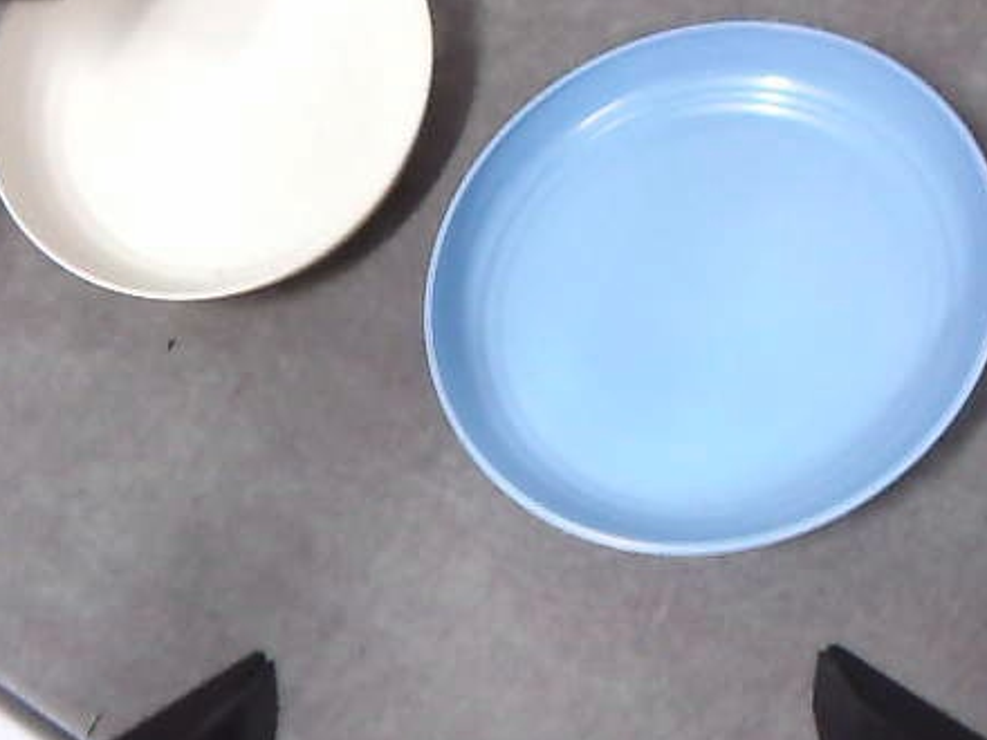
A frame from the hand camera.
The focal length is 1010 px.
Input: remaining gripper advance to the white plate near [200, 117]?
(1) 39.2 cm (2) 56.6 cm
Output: (1) 39.2 cm
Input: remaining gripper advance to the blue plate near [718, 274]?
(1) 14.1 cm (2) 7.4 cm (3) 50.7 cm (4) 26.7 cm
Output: (4) 26.7 cm
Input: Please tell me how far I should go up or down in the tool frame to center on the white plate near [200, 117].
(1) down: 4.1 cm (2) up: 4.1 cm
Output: (2) up: 4.1 cm
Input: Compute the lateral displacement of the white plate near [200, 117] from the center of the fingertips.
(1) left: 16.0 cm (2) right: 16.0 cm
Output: (1) left: 16.0 cm
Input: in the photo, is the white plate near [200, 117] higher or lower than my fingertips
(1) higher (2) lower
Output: (1) higher
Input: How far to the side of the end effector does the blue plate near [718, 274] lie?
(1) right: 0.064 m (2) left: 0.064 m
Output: (1) right: 0.064 m
